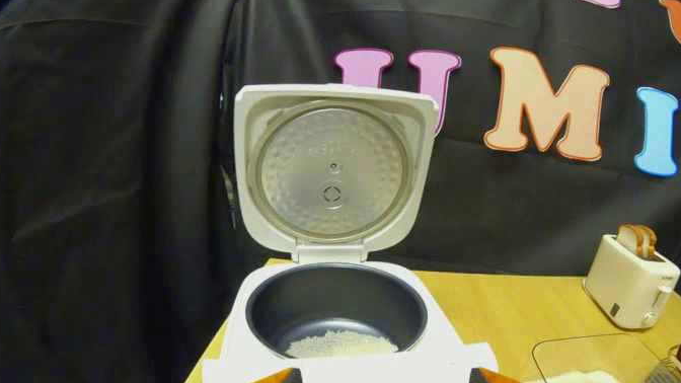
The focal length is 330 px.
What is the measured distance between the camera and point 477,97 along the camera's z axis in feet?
2.19

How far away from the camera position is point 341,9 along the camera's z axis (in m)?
0.70

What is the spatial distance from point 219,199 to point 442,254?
1.884 feet

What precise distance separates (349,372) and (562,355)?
39.0 centimetres

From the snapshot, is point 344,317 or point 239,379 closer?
point 239,379

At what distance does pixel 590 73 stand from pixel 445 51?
14.46 inches

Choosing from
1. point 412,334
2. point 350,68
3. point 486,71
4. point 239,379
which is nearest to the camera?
point 239,379

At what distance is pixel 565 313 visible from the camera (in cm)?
47.8

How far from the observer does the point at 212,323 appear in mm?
721

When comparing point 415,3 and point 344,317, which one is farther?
point 415,3

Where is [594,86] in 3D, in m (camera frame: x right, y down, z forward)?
(0.591, -0.327, 0.573)

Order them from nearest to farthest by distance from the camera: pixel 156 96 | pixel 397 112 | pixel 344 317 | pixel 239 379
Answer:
1. pixel 239 379
2. pixel 397 112
3. pixel 344 317
4. pixel 156 96

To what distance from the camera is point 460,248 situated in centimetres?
74.9

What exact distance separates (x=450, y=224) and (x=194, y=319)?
68.6 centimetres

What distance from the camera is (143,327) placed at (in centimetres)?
51.0

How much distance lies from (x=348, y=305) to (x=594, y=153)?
2.325ft

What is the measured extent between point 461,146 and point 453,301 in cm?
39.5

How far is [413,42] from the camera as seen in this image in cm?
67.7

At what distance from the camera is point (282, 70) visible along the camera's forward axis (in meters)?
0.74

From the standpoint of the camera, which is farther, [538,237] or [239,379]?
[538,237]

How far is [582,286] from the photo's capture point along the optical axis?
57.8 cm

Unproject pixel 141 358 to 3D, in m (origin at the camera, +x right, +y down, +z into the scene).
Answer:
(-0.422, 0.348, 0.478)

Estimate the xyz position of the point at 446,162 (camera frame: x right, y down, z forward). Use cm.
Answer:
(24.2, -8.1, 72.0)
